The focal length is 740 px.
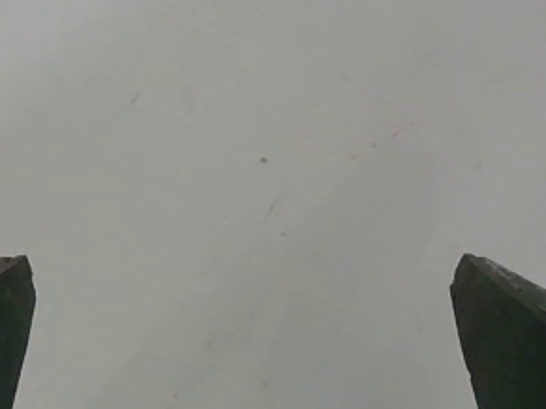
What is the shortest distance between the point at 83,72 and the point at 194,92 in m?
0.084

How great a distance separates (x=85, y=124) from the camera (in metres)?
0.489

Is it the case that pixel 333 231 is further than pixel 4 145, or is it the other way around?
pixel 4 145

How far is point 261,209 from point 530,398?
33.9cm

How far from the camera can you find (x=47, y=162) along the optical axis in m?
0.477

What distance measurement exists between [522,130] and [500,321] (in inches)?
14.16

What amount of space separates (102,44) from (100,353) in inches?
9.16

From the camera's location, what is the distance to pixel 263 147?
0.469 metres

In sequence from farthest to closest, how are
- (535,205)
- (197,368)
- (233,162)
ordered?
(233,162), (535,205), (197,368)

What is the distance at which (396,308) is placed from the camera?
40.8 cm

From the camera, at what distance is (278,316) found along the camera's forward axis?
16.17 inches

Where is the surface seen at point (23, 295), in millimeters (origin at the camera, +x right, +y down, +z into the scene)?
(-49, 18, 144)

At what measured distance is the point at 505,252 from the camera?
0.418m

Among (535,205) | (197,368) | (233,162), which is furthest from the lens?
(233,162)

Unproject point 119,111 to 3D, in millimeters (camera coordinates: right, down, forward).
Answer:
(-104, -63, 493)

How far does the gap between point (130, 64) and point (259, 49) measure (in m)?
0.092

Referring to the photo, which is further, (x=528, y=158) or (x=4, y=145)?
(x=4, y=145)

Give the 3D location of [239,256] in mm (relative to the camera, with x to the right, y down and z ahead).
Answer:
(-20, 30, 432)

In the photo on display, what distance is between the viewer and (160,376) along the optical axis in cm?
39.9

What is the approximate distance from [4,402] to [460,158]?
0.364 m

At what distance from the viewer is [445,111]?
470 mm

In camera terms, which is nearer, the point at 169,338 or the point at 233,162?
the point at 169,338

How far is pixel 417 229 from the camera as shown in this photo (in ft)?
1.410
